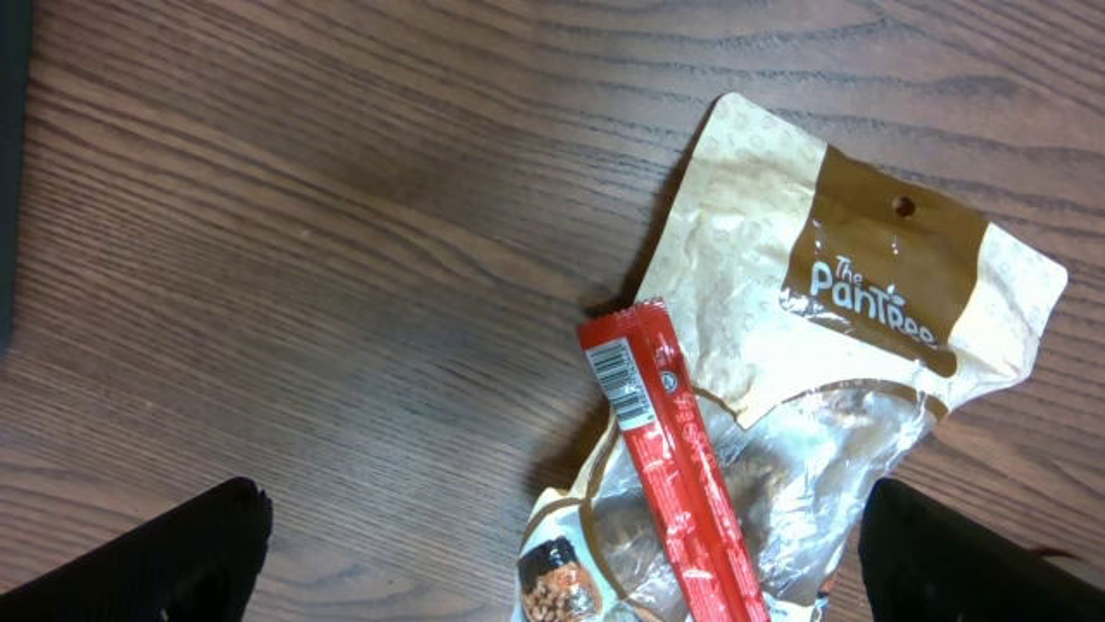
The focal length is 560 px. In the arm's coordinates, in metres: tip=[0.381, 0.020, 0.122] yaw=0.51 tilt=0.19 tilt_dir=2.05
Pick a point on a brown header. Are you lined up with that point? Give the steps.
Brown header: at (884, 253)
Where the gripper would land: (551, 314)
Error right in the picture ≈ 0.116 m
Error up in the picture ≈ 0.028 m
Picture right, in the arm's axes = (cos(yaw), sin(yaw)) = (cos(0.51), sin(0.51)) = (0.873, 0.488)
Picture up, in the arm's axes = (-sin(yaw), cos(yaw)) = (-0.488, 0.873)
Move = error right * picture right + error up * picture up = 0.116 * (0.873, 0.488) + 0.028 * (-0.488, 0.873) = (0.088, 0.081) m
Goal = tip + move = (0.381, 0.020) + (0.088, 0.081) = (0.469, 0.101) m
Length of the move = sqrt(0.088^2 + 0.081^2) = 0.120 m
Lined up (within 0.02 m)? 0.120 >= 0.02, so no
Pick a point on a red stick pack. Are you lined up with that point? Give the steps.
Red stick pack: at (631, 344)
Where the gripper would land: (551, 314)
Error right in the picture ≈ 0.029 m
Error up in the picture ≈ -0.006 m
Picture right, in the arm's axes = (cos(yaw), sin(yaw)) = (cos(0.51), sin(0.51)) = (0.873, 0.488)
Picture up, in the arm's axes = (-sin(yaw), cos(yaw)) = (-0.488, 0.873)
Move = error right * picture right + error up * picture up = 0.029 * (0.873, 0.488) + (-0.006) * (-0.488, 0.873) = (0.028, 0.009) m
Goal = tip + move = (0.381, 0.020) + (0.028, 0.009) = (0.409, 0.029) m
Length of the move = sqrt(0.028^2 + 0.009^2) = 0.029 m
Lined up (within 0.02 m)? 0.029 >= 0.02, so no
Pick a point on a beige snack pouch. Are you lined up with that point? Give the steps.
Beige snack pouch: at (860, 303)
Where the gripper would land: (551, 314)
Error right in the picture ≈ 0.106 m
Error up in the picture ≈ 0.012 m
Picture right, in the arm's axes = (cos(yaw), sin(yaw)) = (cos(0.51), sin(0.51)) = (0.873, 0.488)
Picture up, in the arm's axes = (-sin(yaw), cos(yaw)) = (-0.488, 0.873)
Move = error right * picture right + error up * picture up = 0.106 * (0.873, 0.488) + 0.012 * (-0.488, 0.873) = (0.087, 0.062) m
Goal = tip + move = (0.381, 0.020) + (0.087, 0.062) = (0.468, 0.082) m
Length of the move = sqrt(0.087^2 + 0.062^2) = 0.107 m
Lined up (within 0.02 m)? 0.107 >= 0.02, so no
